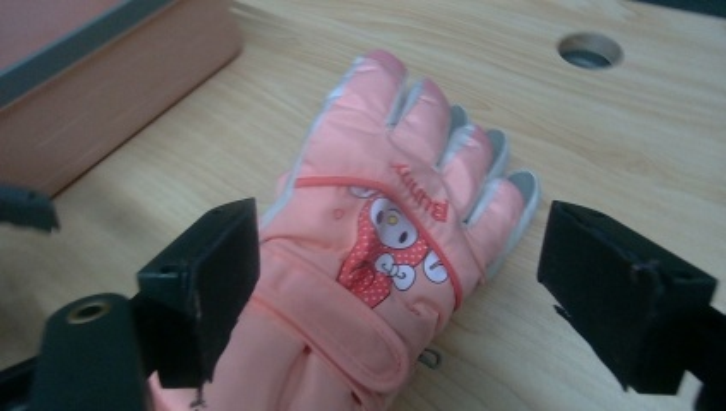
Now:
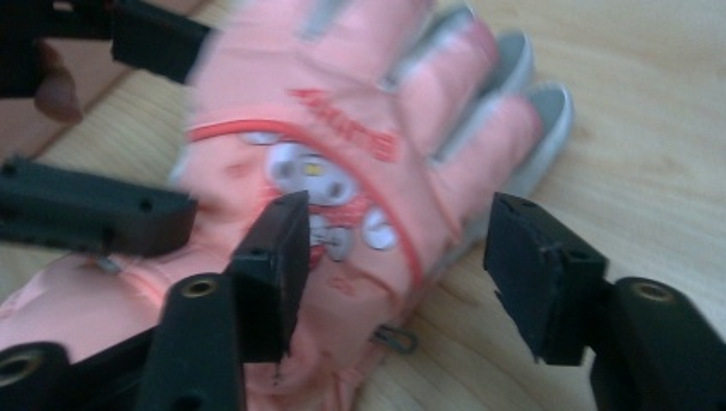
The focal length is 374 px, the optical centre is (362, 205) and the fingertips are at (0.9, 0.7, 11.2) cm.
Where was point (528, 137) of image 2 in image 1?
[519, 209]
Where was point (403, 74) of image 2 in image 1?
[442, 159]
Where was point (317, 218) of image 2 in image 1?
[389, 256]
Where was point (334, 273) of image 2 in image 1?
[400, 299]
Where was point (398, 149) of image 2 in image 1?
[447, 213]
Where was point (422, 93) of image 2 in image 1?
[455, 174]
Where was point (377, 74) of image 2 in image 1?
[431, 158]
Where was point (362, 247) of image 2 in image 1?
[422, 280]
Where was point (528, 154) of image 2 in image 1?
[517, 220]
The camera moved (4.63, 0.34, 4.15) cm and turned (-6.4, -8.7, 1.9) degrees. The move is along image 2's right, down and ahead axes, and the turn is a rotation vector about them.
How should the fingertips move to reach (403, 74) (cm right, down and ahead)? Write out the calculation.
Same point in image 1: (442, 159)
Lens distortion: small
Corrected for the turn = (442, 159) rotated by (6.4, 8.7, -1.9) degrees = (504, 109)
Disparity in x = 504 − 403 = 101 px
Pixels from centre = 504 − 362 = 142 px
Depth = (focal length × move right − pixels from centre × move ahead) / disparity = (374 × 4.63 − 142 × 4.15) / 101 = (1731.62 − 589.3) / 101 = 1142.32 / 101 = 11.3 cm
Right of the camera = (x − centre x) × depth / focal length = (403 − 362) × 11.3 / 374 = 1.2 cm
Down from the camera = (y − centre y) × depth / focal length = (74 − 205) × 11.3 / 374 = -4.0 cm
From the fingertips = (right, down, depth) − fingertips = (1.2, -4.0, 11.3) − (0.9, 0.7, 11.2) = (0.3, -4.7, 0.1) cm
Is that point where the fingertips would close? no
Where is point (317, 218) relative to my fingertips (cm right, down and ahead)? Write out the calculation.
Same point in image 1: (389, 256)
Lens distortion: small
Corrected for the turn = (389, 256) rotated by (6.4, 8.7, -1.9) degrees = (448, 213)
Disparity in x = 448 − 317 = 131 px
Pixels from centre = 448 − 362 = 86 px
Depth = (focal length × move right − pixels from centre × move ahead) / disparity = (374 × 4.63 − 86 × 4.15) / 131 = (1731.62 − 356.9) / 131 = 1374.72 / 131 = 10.5 cm
Right of the camera = (x − centre x) × depth / focal length = (317 − 362) × 10.5 / 374 = -1.3 cm
Down from the camera = (y − centre y) × depth / focal length = (218 − 205) × 10.5 / 374 = 0.4 cm
From the fingertips = (right, down, depth) − fingertips = (-1.3, 0.4, 10.5) − (0.9, 0.7, 11.2) = (-2.2, -0.3, -0.7) cm
Is that point where the fingertips would close? maybe
